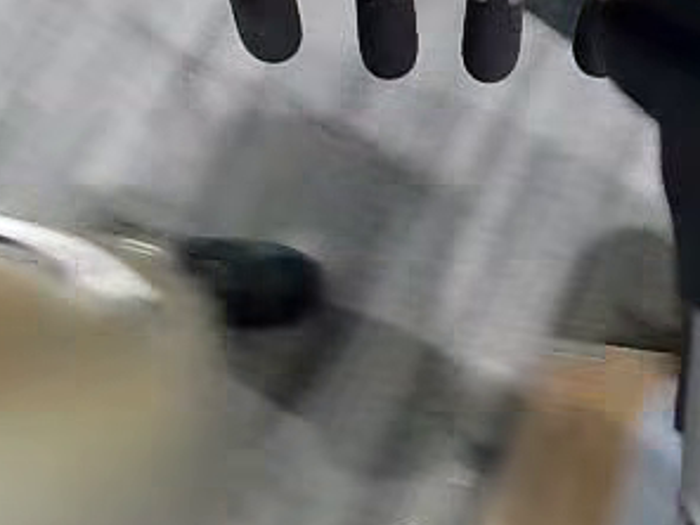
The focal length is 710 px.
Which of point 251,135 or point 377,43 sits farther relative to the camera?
point 251,135

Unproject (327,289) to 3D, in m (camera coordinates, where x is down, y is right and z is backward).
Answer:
(0.020, -0.015, -0.562)

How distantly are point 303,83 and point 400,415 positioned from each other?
27.1 centimetres

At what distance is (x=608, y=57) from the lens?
2.67 inches

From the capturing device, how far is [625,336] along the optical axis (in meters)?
0.58

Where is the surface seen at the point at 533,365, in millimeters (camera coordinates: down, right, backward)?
(85, 151, -575)

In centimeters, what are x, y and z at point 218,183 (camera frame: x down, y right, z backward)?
(-6.0, -9.5, -56.0)

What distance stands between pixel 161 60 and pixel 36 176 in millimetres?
121

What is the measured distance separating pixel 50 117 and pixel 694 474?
54.3 centimetres

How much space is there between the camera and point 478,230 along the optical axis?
0.58 metres

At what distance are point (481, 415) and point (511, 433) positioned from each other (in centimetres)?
3.1

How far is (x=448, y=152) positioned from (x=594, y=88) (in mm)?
147

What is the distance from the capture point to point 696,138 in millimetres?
62

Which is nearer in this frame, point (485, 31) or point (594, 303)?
point (485, 31)

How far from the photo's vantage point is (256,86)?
0.57 metres

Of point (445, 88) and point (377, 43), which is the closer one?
point (377, 43)

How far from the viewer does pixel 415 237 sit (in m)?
0.57

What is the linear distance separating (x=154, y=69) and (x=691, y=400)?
53.7 centimetres

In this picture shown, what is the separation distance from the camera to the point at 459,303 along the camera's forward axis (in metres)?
0.57

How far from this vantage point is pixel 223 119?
1.854 ft

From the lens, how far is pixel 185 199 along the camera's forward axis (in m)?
0.56
